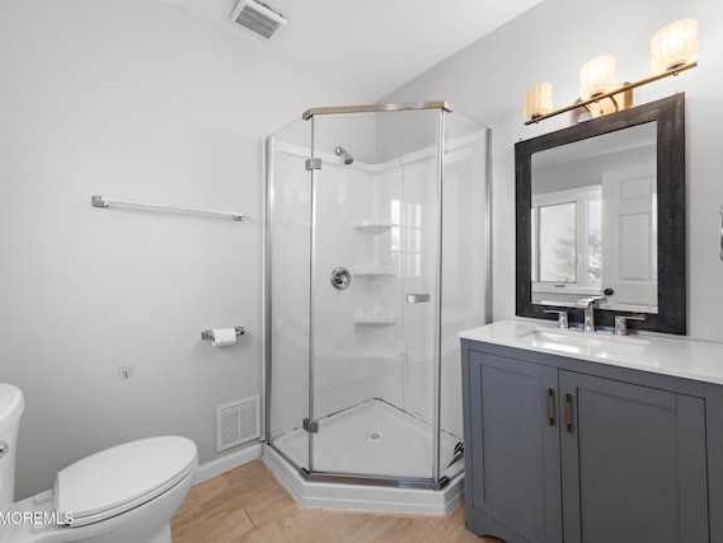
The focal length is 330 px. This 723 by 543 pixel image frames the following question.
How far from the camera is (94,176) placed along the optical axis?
1514 millimetres

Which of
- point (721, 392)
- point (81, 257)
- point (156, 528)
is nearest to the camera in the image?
point (721, 392)

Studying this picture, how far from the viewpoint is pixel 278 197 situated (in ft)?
6.64

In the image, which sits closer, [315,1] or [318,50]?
[315,1]

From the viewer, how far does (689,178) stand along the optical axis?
1325 millimetres

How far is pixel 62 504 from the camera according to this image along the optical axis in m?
1.03

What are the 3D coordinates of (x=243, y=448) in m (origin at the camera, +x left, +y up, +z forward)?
(0.73, -1.08, 2.00)

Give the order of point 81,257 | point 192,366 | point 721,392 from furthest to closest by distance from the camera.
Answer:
1. point 192,366
2. point 81,257
3. point 721,392

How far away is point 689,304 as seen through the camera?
1331mm

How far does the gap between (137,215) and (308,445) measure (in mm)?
1512

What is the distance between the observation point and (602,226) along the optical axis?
1527mm

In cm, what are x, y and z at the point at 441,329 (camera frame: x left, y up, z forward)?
(-43, -31, 178)

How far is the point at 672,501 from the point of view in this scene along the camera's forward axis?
100cm

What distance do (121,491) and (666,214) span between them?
7.46 feet

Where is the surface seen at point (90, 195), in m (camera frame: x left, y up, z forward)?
(1.26, 0.35, 1.50)

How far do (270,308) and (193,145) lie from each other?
1.03 m

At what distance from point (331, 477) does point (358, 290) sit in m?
1.01

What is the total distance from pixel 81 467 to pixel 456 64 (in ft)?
9.17

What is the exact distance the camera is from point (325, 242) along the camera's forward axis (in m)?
1.93

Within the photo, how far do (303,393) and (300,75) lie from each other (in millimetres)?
2096

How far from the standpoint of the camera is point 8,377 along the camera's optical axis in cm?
134

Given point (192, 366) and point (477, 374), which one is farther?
point (192, 366)

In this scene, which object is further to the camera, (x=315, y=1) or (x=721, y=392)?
(x=315, y=1)
